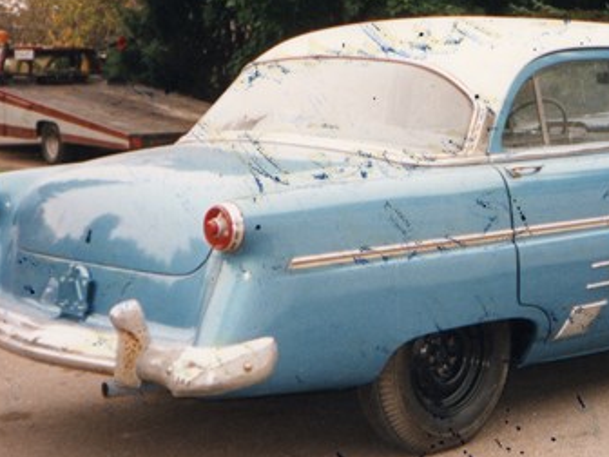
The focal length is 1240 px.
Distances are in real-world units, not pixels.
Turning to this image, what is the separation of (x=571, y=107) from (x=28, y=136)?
560 inches

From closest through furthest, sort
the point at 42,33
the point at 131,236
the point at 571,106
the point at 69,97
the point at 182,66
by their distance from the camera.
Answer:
the point at 131,236 → the point at 571,106 → the point at 69,97 → the point at 182,66 → the point at 42,33

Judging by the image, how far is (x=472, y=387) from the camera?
508 cm

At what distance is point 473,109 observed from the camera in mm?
5118

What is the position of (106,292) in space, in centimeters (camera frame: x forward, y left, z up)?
(472, 74, -24)

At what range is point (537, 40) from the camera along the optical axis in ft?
18.0

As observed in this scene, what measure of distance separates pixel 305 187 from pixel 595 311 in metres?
1.56

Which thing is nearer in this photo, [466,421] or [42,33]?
[466,421]

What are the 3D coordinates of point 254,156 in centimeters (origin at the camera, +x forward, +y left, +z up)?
(512, 20, 30)

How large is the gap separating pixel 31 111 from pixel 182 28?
5247 millimetres

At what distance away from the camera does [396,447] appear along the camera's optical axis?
4.91 metres

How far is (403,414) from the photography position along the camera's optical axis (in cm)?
480

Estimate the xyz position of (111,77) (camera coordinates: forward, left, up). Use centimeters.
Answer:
(2086, 321, 253)

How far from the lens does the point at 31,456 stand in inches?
201

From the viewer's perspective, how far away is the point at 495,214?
4901mm

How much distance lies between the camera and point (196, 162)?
5078 mm

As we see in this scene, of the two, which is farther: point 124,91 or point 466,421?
point 124,91

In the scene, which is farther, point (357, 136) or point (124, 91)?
point (124, 91)

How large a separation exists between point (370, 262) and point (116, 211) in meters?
0.99

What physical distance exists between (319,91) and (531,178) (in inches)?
42.4

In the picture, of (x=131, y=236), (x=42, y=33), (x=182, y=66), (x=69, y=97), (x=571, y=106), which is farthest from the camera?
(x=42, y=33)

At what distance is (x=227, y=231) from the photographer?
168 inches

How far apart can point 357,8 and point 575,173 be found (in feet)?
40.2
